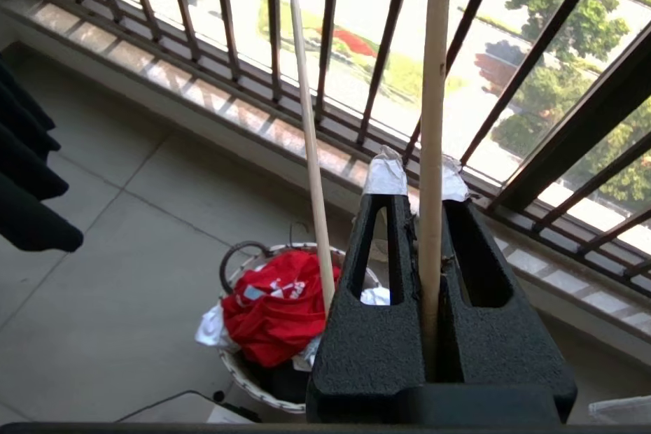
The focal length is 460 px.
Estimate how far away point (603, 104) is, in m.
0.780
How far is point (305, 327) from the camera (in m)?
0.907
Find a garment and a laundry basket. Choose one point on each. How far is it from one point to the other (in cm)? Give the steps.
Garment: at (274, 312), depth ≈ 88.0 cm
Laundry basket: at (234, 362), depth ≈ 92.9 cm
Gap across the image ≈ 15.1 cm
Depth gap = 92.9 - 88.0 = 4.9 cm
Straight-line distance = sqrt(gap across the image^2 + depth gap^2) = sqrt(15.1^2 + 4.9^2) = 15.9 cm
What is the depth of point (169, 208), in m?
1.370
